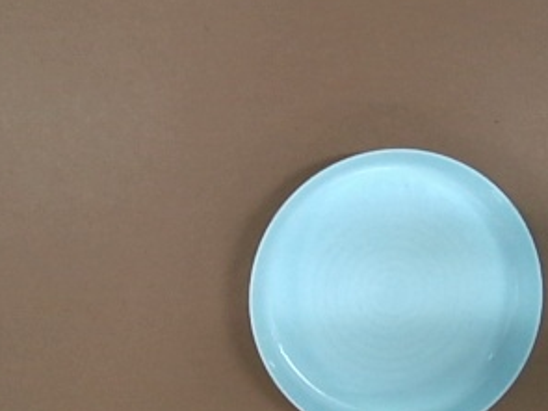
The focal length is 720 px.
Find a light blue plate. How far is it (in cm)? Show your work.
Position in the image: (394, 302)
Endpoints: (291, 401), (500, 192)
Size in the image = √((500 - 291)² + (401 - 192)²) = 296 px
True size ≈ 18.7 cm
Distance = focal length · true size / size in the image = 720 · 18.7 / 296 = 45.5 cm
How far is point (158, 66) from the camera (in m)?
0.45
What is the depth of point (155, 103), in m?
0.45
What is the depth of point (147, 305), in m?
0.46
